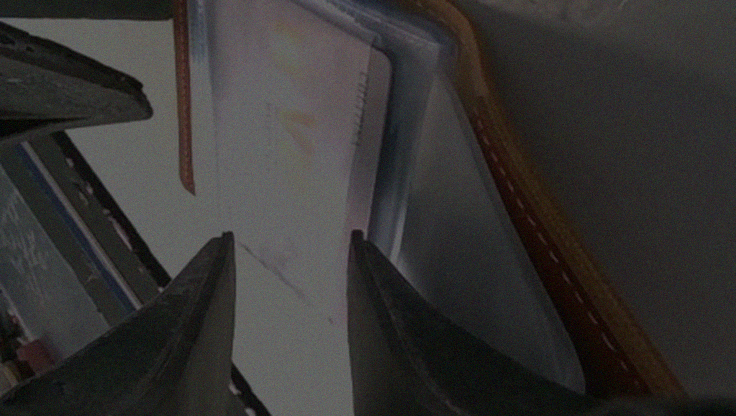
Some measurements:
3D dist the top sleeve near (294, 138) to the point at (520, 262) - 0.058 m
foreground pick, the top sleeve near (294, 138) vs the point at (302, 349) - the top sleeve near (294, 138)
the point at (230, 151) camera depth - 0.180 m
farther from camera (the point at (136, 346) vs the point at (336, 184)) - the point at (336, 184)
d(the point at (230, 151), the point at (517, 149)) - 0.084 m
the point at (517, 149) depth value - 0.122 m
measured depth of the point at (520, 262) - 0.125 m
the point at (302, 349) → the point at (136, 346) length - 0.154 m
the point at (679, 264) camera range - 0.116 m
